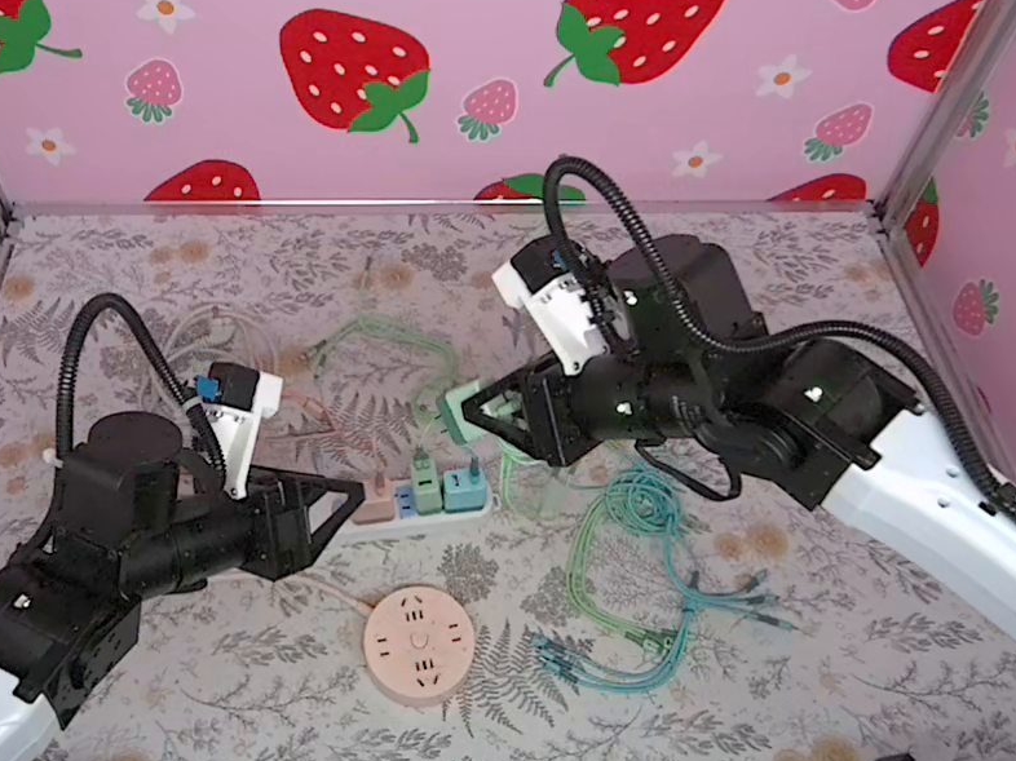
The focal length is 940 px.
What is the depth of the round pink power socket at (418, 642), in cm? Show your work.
Edges: (418, 587), (418, 698)
True size ≈ 9.6 cm
Size in pixels = 698 - 587 = 111 px
Depth = focal length · true size / size in pixels = 940 · 9.6 / 111 = 81.3 cm
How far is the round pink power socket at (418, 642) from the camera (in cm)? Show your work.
Edges: (362, 642), (473, 642)
True size ≈ 10.1 cm
Size in pixels = 473 - 362 = 111 px
Depth = focal length · true size / size in pixels = 940 · 10.1 / 111 = 85.5 cm
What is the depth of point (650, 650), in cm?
87.6
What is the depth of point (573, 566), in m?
0.926
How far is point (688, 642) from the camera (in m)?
0.872
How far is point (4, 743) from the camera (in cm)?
49.1
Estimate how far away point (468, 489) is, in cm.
90.6
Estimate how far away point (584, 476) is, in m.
0.996
